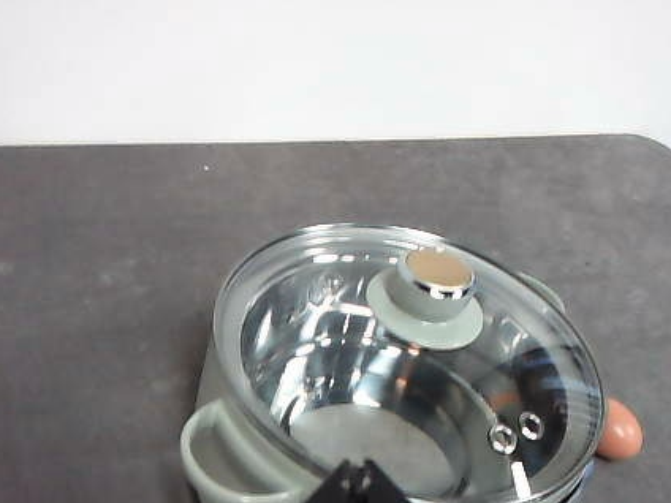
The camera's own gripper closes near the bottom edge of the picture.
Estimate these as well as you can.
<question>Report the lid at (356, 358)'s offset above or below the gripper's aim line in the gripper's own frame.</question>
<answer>Down 12.6 centimeters.</answer>
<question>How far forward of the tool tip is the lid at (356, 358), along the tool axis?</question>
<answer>37.5 centimeters.</answer>
